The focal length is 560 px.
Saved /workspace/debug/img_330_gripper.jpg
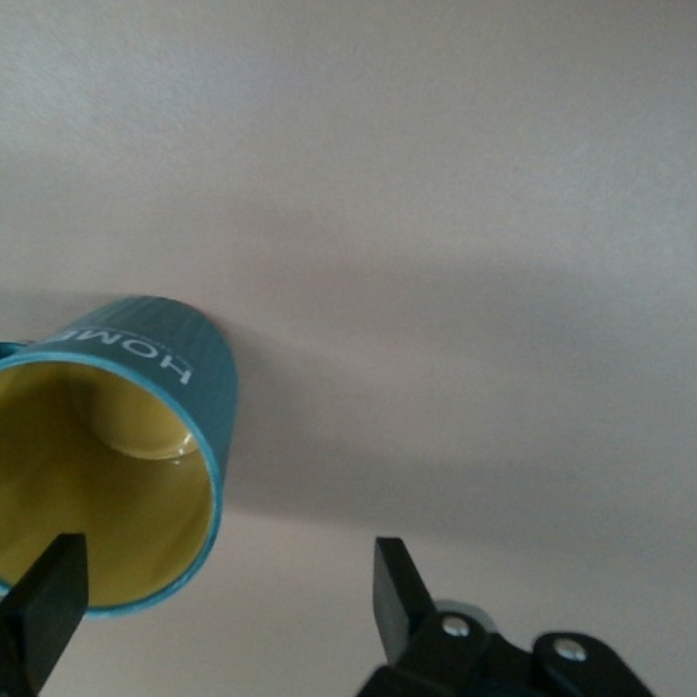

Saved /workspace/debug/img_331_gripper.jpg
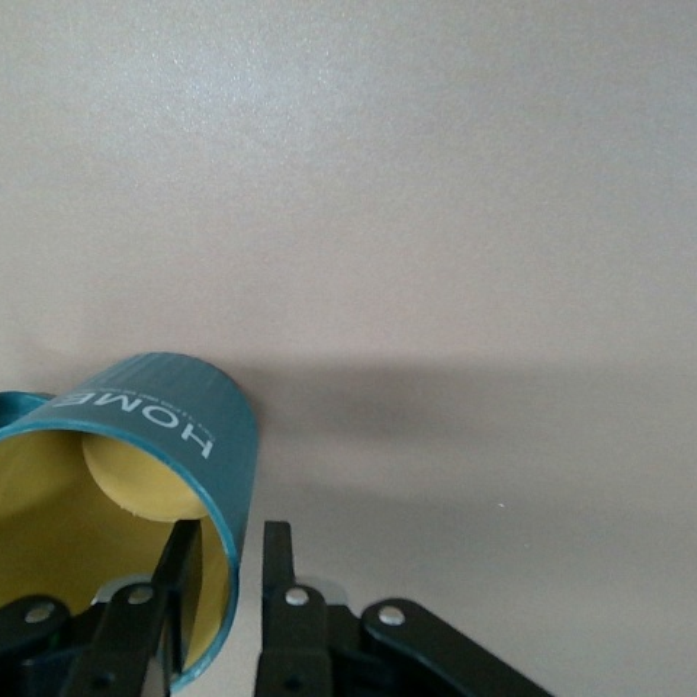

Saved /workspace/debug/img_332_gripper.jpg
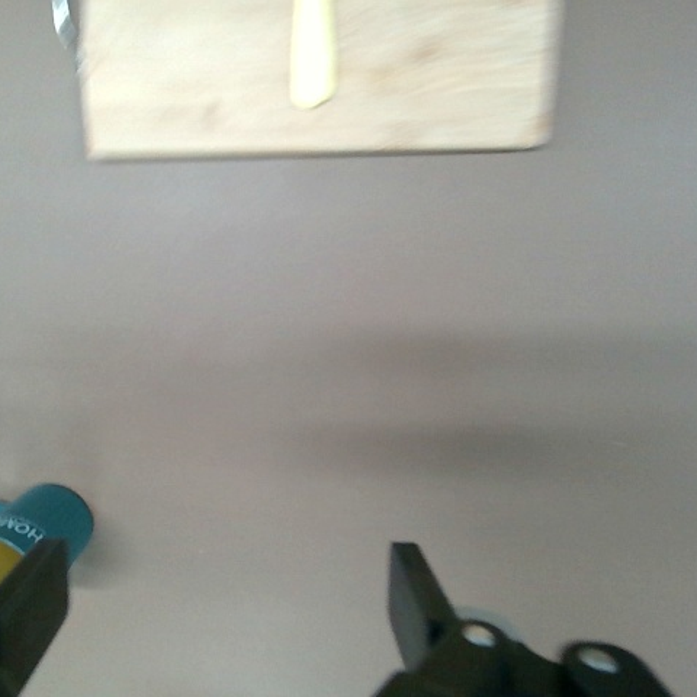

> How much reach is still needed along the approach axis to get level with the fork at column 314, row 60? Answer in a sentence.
Along the tool axis, the fork at column 314, row 60 sits beyond the tool tip by 253mm.
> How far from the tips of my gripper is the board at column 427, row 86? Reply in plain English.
Straight-line range from the fingertips to the board at column 427, row 86: 351mm.
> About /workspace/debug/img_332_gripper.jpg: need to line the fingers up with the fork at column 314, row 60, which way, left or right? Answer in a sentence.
For alignment with the fork at column 314, row 60, the direction of travel is right.
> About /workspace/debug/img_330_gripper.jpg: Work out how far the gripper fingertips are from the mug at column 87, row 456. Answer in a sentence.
The distance from the fingertips to the mug at column 87, row 456 is 98mm.
